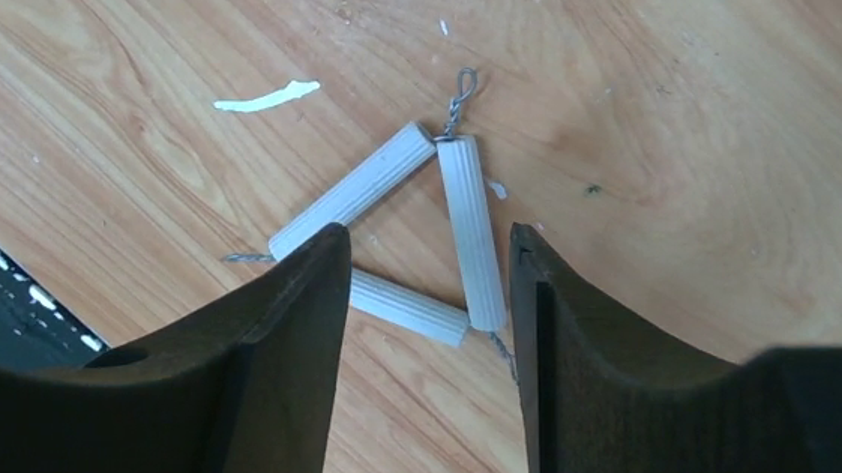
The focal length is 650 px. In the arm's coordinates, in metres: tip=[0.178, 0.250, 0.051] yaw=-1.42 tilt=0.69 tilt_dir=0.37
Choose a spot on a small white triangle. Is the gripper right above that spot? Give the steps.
Small white triangle: at (353, 192)
Where the gripper would land: (452, 207)
Offset right in the picture ≈ -0.027 m
Offset up in the picture ≈ 0.004 m
Picture right, in the arm's axes = (cos(yaw), sin(yaw)) = (cos(-1.42), sin(-1.42)) = (0.150, -0.989)
Picture up, in the arm's axes = (-sin(yaw), cos(yaw)) = (0.989, 0.150)
Move = offset right * picture right + offset up * picture up = -0.027 * (0.150, -0.989) + 0.004 * (0.989, 0.150) = (0.000, 0.027) m
Target = tip + move = (0.178, 0.250) + (0.000, 0.027) = (0.178, 0.277) m
Length of the move = sqrt(0.000^2 + 0.027^2) = 0.027 m
Lined up (within 0.02 m)? 0.027 >= 0.02, so no
